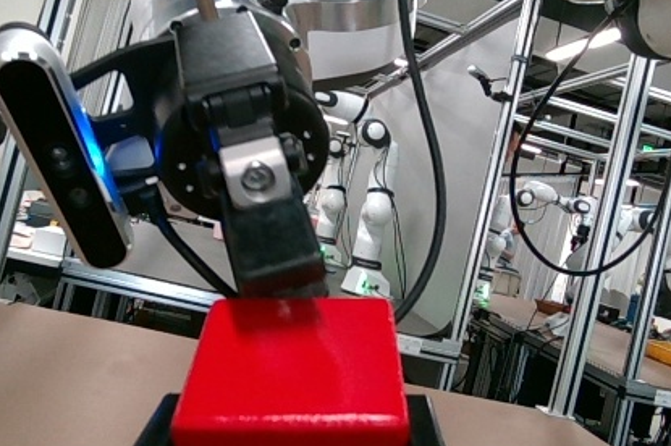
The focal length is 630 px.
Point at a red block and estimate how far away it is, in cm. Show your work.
Pixel: (291, 417)
Endpoints: (173, 434), (408, 434)
Size in the image = 408 - 173 = 235 px
Physical size ≈ 4.6 cm
Depth = focal length · physical size / size in the image = 630 · 4.6 / 235 = 12.3 cm
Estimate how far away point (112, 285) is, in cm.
171.4
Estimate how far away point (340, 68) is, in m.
0.372
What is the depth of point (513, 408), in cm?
130.8
